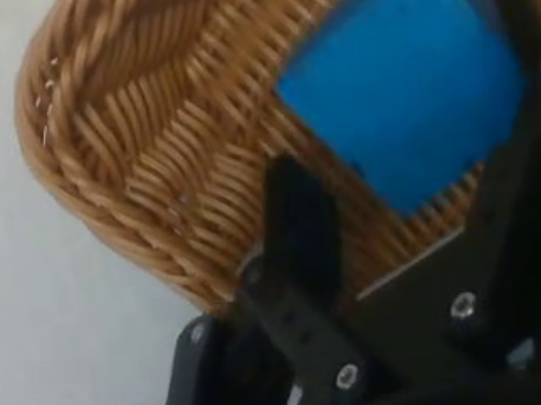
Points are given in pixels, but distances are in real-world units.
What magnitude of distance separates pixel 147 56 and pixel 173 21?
0.012 metres

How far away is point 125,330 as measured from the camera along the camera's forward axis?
0.371m

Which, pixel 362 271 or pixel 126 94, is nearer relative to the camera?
pixel 126 94

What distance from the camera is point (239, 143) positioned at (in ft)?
1.050

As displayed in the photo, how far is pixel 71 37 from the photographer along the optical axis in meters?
0.256

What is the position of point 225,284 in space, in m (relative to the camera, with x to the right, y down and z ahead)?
(-0.013, 0.023, 0.286)

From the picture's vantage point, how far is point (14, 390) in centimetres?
38.6

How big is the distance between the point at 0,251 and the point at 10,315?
1.04 inches

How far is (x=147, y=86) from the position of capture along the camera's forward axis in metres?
0.295

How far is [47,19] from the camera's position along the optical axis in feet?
0.836

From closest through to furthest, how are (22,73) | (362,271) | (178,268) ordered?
(22,73) → (178,268) → (362,271)

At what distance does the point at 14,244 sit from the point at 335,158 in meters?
0.120

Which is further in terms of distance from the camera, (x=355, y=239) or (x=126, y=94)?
(x=355, y=239)

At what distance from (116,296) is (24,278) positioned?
1.32 inches

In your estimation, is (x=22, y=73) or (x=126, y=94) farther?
(x=126, y=94)

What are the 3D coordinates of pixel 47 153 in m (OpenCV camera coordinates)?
(-0.059, -0.013, 0.270)

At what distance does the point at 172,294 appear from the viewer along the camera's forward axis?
363 millimetres

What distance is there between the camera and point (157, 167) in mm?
295

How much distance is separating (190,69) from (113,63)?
40mm

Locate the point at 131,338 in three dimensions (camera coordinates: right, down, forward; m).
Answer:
(-0.051, 0.050, 0.372)

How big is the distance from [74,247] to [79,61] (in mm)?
111

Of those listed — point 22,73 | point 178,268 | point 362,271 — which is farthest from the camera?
point 362,271

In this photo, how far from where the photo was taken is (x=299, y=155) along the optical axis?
0.321 meters
